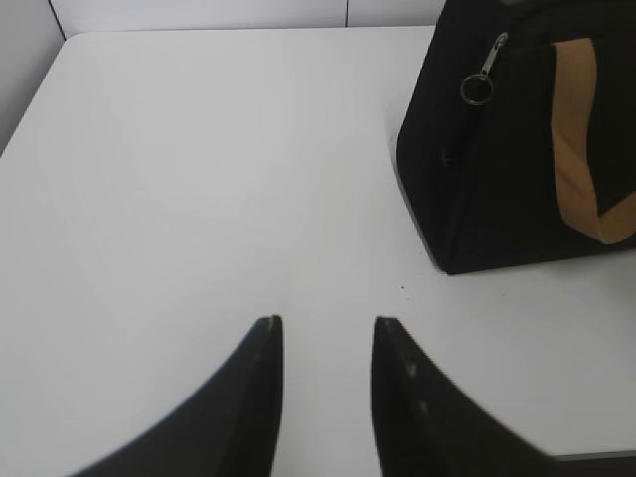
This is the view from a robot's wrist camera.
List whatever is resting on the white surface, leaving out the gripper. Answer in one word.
Bag
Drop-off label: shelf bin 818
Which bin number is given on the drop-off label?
The label gives bin number 818.
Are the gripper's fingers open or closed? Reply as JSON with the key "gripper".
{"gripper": "open"}
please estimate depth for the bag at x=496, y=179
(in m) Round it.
0.37 meters
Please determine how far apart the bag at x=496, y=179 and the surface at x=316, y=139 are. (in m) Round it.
0.23 meters
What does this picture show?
A black fabric bag with a tan strap and a metal ring sits at the upper right of a white surface, with two dark gripper fingers at the bottom.
